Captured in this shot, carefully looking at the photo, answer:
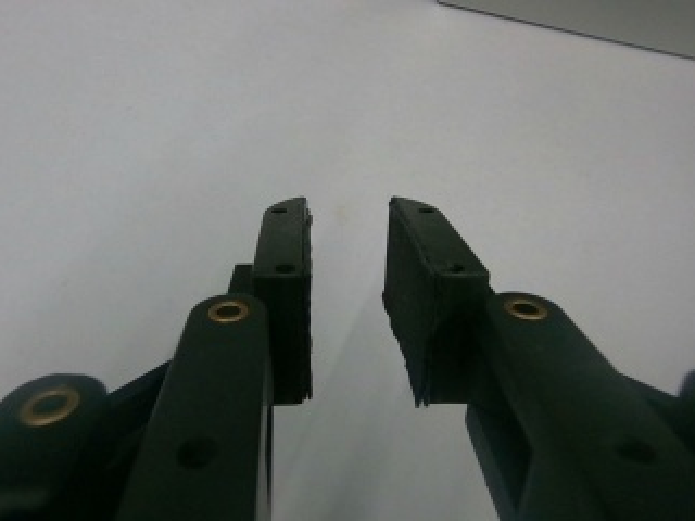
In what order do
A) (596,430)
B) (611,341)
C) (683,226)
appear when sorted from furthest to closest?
(683,226)
(611,341)
(596,430)

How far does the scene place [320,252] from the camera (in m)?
0.154

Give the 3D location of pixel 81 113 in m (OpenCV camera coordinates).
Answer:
(-0.099, -0.055, 0.168)

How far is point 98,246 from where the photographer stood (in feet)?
0.470

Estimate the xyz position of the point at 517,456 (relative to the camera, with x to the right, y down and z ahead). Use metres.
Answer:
(0.024, 0.028, 0.069)

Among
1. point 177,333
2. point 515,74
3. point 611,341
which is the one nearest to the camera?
point 177,333

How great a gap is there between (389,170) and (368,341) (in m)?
0.068

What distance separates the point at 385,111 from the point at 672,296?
12.2 centimetres

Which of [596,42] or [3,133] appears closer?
[3,133]

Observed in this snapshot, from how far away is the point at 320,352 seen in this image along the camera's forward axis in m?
0.138

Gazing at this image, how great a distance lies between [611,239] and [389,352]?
0.096 meters

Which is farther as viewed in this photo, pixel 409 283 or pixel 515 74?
pixel 515 74

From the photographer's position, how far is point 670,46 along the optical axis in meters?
0.230

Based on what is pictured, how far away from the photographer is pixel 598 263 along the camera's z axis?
0.554 feet

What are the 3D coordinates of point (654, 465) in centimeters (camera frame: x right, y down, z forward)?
(3.2, 2.2, 5.2)

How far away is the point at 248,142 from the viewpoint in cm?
17.2

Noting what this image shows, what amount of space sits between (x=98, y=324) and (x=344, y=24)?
0.167 metres

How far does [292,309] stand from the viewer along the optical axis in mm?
79

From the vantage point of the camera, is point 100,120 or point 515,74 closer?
point 100,120

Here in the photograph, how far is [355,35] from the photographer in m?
0.211

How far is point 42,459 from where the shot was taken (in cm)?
4.8

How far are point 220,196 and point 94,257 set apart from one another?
0.147 feet

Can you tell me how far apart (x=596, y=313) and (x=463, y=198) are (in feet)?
0.191
